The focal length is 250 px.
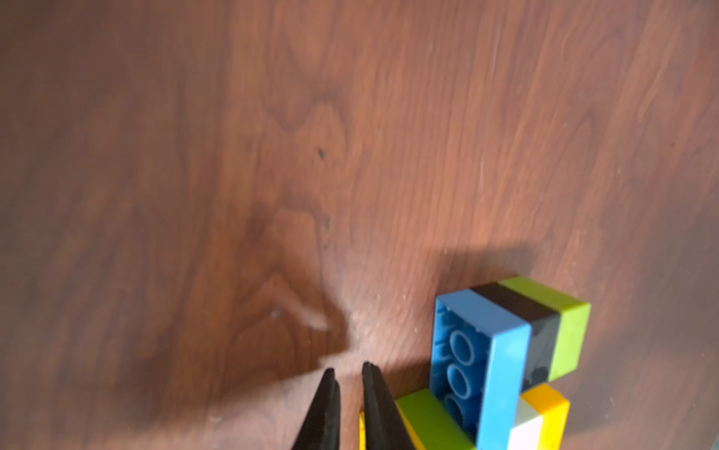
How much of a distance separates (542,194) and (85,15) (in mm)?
173

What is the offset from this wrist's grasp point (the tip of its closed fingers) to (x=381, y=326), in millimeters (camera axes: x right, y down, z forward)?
(11, -10, 13)

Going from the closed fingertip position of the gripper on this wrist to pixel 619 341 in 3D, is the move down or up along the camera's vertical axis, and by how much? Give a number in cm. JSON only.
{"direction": "down", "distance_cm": 3.2}

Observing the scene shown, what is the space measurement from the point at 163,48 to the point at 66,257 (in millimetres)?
57

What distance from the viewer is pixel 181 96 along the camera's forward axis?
67 mm

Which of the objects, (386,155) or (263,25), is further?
(386,155)

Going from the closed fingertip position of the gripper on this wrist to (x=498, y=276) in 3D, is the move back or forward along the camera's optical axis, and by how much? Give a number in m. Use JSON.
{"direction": "forward", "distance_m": 0.033}

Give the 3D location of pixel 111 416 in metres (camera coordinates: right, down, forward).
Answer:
(-0.076, 0.055, 0.078)

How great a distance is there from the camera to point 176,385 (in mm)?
83

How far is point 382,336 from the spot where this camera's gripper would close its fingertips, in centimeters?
1.9

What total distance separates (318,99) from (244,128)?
0.078ft

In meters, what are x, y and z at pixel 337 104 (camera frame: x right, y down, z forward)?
(-0.006, -0.037, 0.082)

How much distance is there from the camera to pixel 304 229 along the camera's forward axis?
8.7cm

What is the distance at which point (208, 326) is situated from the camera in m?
0.082

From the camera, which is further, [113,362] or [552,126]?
[552,126]

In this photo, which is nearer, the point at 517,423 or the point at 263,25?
the point at 263,25

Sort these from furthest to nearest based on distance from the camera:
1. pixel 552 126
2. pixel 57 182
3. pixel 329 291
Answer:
pixel 552 126, pixel 329 291, pixel 57 182

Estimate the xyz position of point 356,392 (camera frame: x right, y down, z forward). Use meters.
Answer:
(0.000, 0.068, 0.111)

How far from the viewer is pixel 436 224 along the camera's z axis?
0.107 meters

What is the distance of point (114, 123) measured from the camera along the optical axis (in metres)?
0.063

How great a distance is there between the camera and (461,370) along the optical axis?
0.100m

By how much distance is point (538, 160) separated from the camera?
120mm

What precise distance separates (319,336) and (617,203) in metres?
0.188

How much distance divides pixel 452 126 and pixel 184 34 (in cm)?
8.9

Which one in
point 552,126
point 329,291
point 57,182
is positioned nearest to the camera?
point 57,182

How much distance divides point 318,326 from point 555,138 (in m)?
0.136

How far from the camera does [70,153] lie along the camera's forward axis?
0.062 meters
